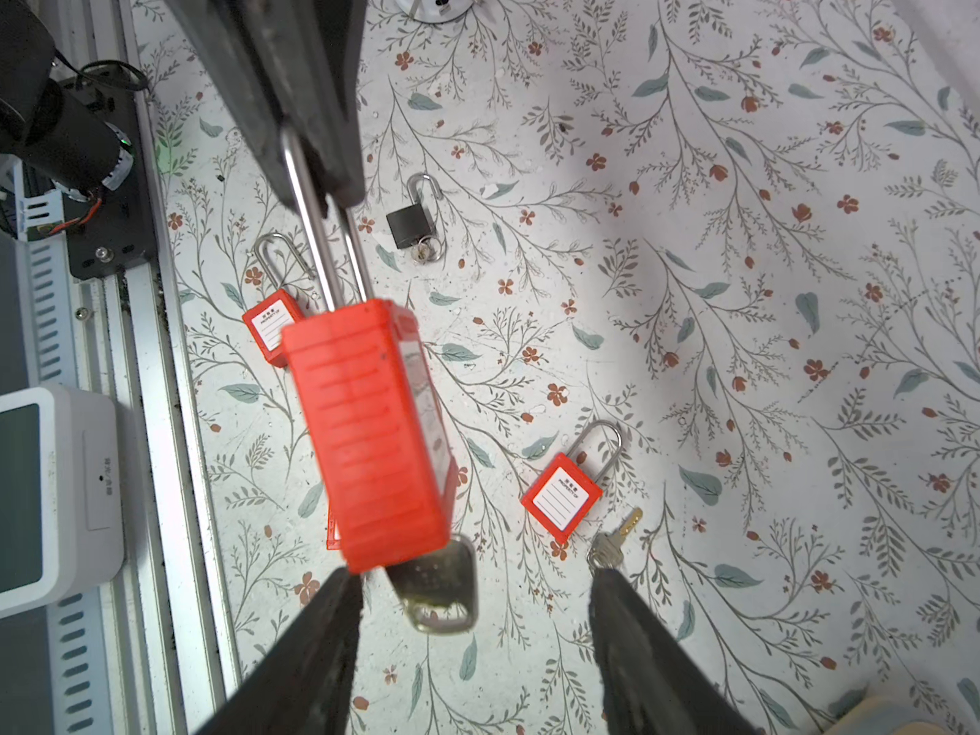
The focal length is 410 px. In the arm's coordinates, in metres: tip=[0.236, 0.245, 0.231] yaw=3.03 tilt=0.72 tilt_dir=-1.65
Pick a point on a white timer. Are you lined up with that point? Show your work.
White timer: at (34, 497)
Where the gripper would land, going straight down: (472, 590)
Gap right in the image ≈ -0.293 m
Gap up in the image ≈ 0.010 m
Image right, in the arm's axes = (cos(yaw), sin(yaw)) = (cos(3.03), sin(3.03)) = (-0.994, 0.111)
Image up, in the arm's axes = (-sin(yaw), cos(yaw)) = (-0.111, -0.994)
Move = gap right × image right + gap up × image up = -0.293 × (-0.994, 0.111) + 0.010 × (-0.111, -0.994) = (0.290, -0.042) m
New position = tip + move = (0.236, 0.245) + (0.290, -0.042) = (0.526, 0.203) m
Distance to move = √(0.290² + (-0.042)²) = 0.293 m
Lined up (within 0.02 m)? 0.293 ≥ 0.02, so no
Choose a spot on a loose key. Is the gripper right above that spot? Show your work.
Loose key: at (613, 541)
Where the gripper would land, going straight down: (472, 590)
Gap right in the image ≈ 0.095 m
Gap up in the image ≈ -0.022 m, after correcting for the viewing angle (in raw pixels, the point is above the landing spot)
Image right, in the arm's axes = (cos(yaw), sin(yaw)) = (cos(3.03), sin(3.03)) = (-0.994, 0.111)
Image up, in the arm's axes = (-sin(yaw), cos(yaw)) = (-0.111, -0.994)
Move = gap right × image right + gap up × image up = 0.095 × (-0.994, 0.111) + (-0.022) × (-0.111, -0.994) = (-0.092, 0.032) m
New position = tip + move = (0.236, 0.245) + (-0.092, 0.032) = (0.144, 0.277) m
Distance to move = √((-0.092)² + 0.032²) = 0.097 m
Lined up (within 0.02 m)? 0.097 ≥ 0.02, so no
